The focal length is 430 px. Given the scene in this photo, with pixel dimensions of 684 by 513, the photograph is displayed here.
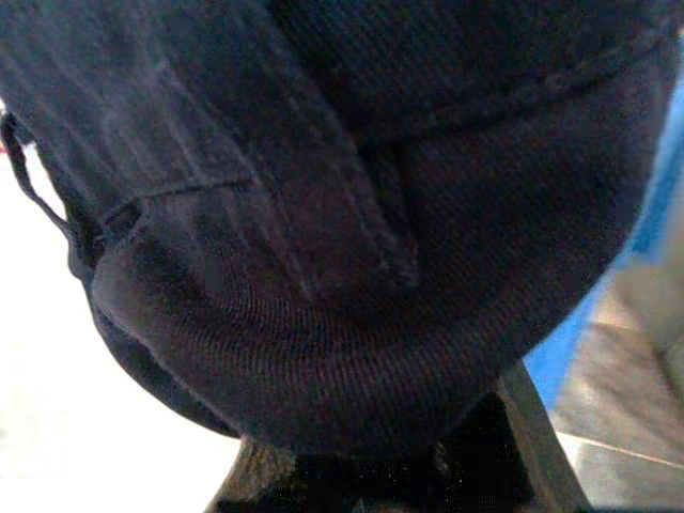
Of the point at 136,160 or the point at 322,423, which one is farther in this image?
the point at 136,160

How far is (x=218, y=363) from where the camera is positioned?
62 millimetres

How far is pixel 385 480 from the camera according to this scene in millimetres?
64

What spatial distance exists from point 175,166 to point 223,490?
0.049 meters

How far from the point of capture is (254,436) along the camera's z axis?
0.062m

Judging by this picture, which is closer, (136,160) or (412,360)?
(412,360)

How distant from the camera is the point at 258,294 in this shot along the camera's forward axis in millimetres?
65

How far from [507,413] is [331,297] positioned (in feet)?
0.102

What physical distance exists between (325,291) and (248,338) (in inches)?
0.52

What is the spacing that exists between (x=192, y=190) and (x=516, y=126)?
48 millimetres

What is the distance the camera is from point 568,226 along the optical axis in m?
0.060

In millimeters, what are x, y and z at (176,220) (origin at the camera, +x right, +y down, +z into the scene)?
(-28, -5, 73)

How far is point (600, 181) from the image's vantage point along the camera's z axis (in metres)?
0.060

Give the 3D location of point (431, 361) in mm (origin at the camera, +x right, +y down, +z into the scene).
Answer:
(12, 15, 57)

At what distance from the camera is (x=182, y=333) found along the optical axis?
0.066 meters

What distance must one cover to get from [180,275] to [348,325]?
0.031m

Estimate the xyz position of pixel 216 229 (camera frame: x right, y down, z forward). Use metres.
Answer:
(-0.019, -0.003, 0.067)

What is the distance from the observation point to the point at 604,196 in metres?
0.061

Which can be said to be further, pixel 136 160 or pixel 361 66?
pixel 136 160

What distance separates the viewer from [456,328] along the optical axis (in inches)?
2.30

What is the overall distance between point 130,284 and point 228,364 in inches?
1.05
